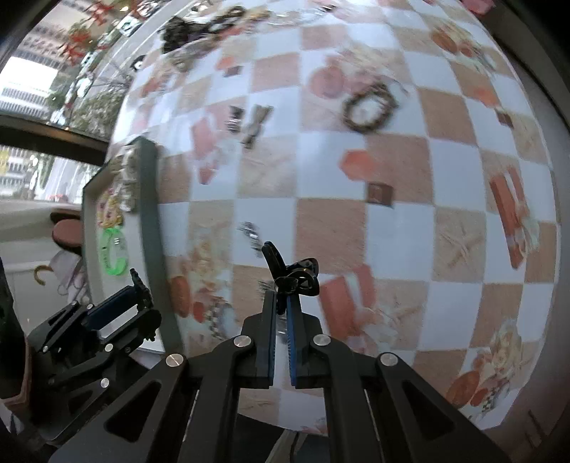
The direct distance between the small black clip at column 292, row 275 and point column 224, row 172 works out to 15.9 cm.
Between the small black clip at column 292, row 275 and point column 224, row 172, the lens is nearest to the small black clip at column 292, row 275.
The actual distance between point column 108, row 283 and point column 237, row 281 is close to 27.8 cm.
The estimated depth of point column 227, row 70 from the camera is 23.0 cm.
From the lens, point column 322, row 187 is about 19.0 cm away.
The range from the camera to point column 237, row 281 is 21.8 cm.
